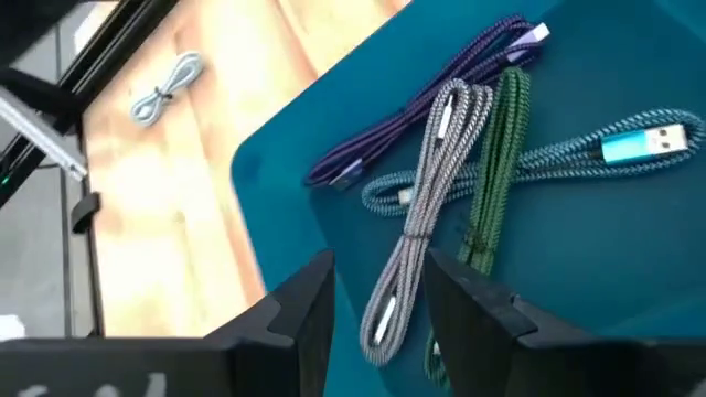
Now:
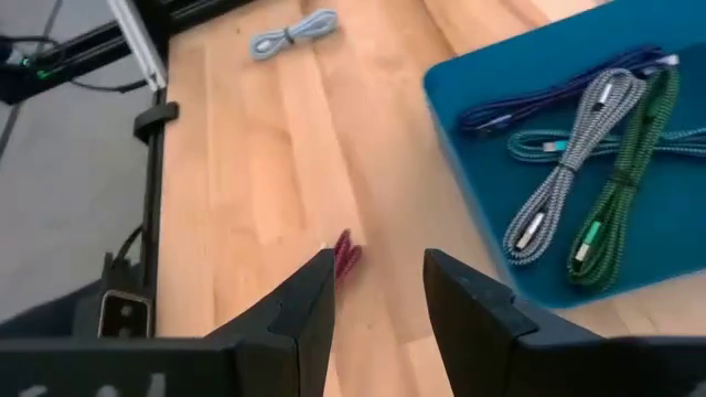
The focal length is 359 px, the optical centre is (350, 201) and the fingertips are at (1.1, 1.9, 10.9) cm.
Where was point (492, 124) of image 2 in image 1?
[344, 174]
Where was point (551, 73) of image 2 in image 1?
[404, 83]
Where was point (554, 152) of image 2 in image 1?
[408, 204]
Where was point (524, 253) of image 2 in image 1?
[380, 350]
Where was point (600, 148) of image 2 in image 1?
[457, 188]
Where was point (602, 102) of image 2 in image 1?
[442, 135]
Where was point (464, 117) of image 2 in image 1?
[315, 172]
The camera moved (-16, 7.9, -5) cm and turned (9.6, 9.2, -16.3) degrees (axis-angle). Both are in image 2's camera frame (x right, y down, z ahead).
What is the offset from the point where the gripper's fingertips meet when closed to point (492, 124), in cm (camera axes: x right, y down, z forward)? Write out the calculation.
In image 1: (344, 174)
Lens distortion: small
With the camera's turn undone = (344, 174) rotated by (-9.6, -9.2, 16.3) degrees = (286, 225)
Shift in x = 286 - 492 = -206 px
Pixels from centre = 286 - 350 = -64 px
Depth = (focal length * move right - pixels from centre * move ahead) / shift = (359 * (-16) - (-64) * (-5)) / (-206) = (-5744 - 320) / (-206) = -6064 / (-206) = 29.4 cm
Right of the camera = (x - centre x) * depth / focal length = (492 - 350) * 29.4 / 359 = 11.6 cm
Down from the camera = (y - centre y) * depth / focal length = (124 - 201) * 29.4 / 359 = -6.3 cm
Offset = (right, down, depth) - fingertips = (11.6, -6.3, 29.4) - (1.1, 1.9, 10.9) = (10.5, -8.2, 18.5) cm
Between the fingers? no
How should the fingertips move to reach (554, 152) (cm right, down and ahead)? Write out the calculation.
In image 1: (408, 204)
Lens distortion: small
With the camera's turn undone = (408, 204) rotated by (-9.6, -9.2, 16.3) degrees = (339, 272)
Shift in x = 339 - 554 = -215 px
Pixels from centre = 339 - 350 = -11 px
Depth = (focal length * move right - pixels from centre * move ahead) / shift = (359 * (-16) - (-11) * (-5)) / (-215) = (-5744 - 55) / (-215) = -5799 / (-215) = 27.0 cm
Right of the camera ~ 15.5 cm
Down from the camera ~ -3.7 cm
Offset = (right, down, depth) - fingertips = (15.5, -3.7, 27.0) - (1.1, 1.9, 10.9) = (14.4, -5.6, 16.1) cm
Between the fingers? no
